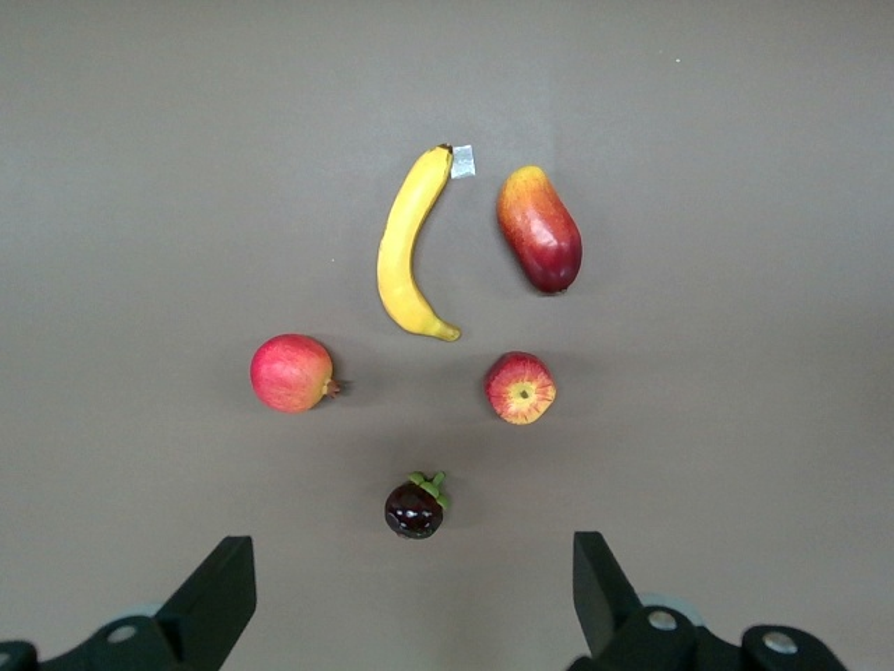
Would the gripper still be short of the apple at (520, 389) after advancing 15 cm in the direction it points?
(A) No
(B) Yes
(B) Yes
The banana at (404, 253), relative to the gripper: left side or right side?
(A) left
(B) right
(A) left
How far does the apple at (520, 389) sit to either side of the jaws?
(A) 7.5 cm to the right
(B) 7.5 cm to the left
(A) 7.5 cm to the right
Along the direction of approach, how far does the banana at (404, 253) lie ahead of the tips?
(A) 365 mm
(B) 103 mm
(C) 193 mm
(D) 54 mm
(A) 365 mm
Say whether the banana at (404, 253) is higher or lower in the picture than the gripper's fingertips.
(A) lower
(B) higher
(B) higher
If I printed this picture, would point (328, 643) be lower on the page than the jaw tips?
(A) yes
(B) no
(A) yes
